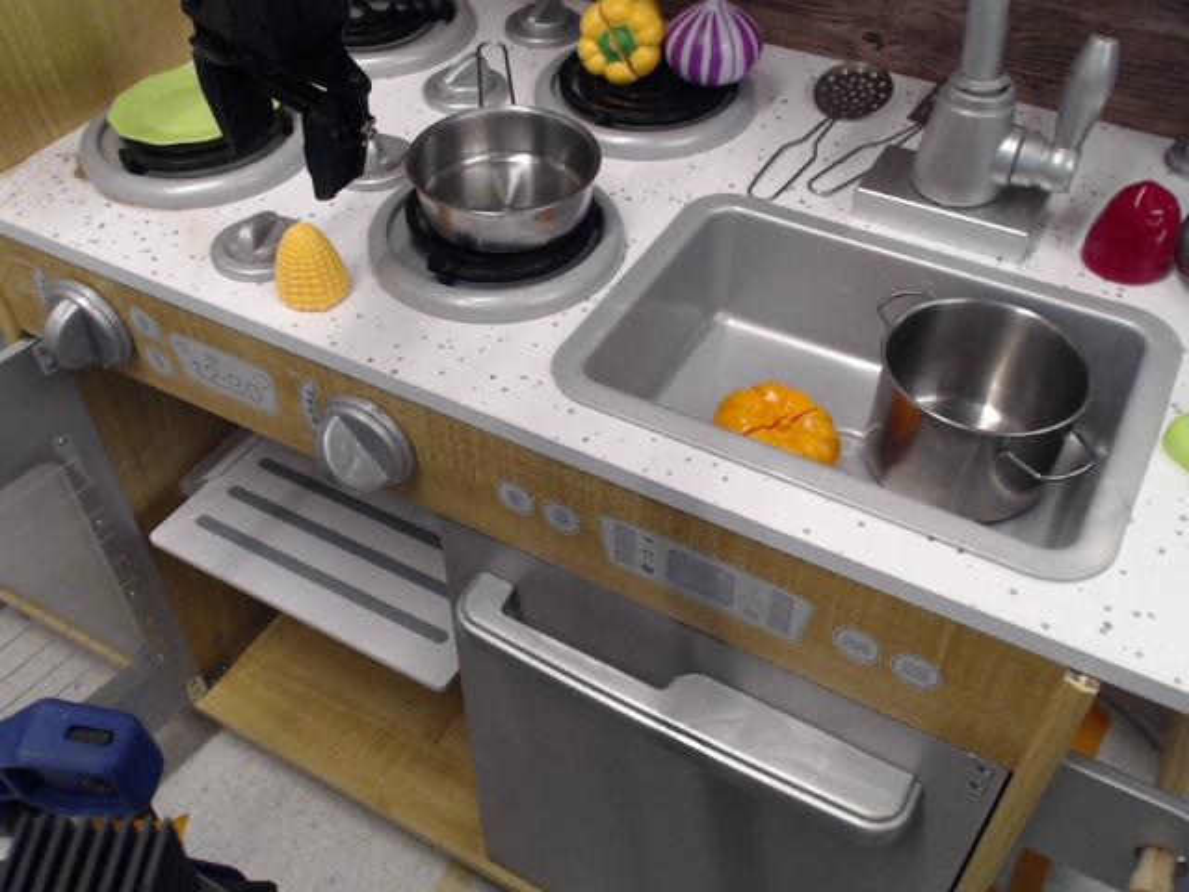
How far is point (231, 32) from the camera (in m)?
0.483
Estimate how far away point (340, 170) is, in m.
0.523
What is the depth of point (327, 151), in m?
0.496
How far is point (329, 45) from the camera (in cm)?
49.0
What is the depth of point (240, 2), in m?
0.465
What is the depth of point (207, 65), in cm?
50.5
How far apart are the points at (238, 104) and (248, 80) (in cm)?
2.1
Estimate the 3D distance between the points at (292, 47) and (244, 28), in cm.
2.1
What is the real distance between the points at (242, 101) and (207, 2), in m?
0.045
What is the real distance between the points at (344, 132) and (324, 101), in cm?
1.6
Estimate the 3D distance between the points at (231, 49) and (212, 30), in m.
0.019
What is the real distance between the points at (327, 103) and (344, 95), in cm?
1.5
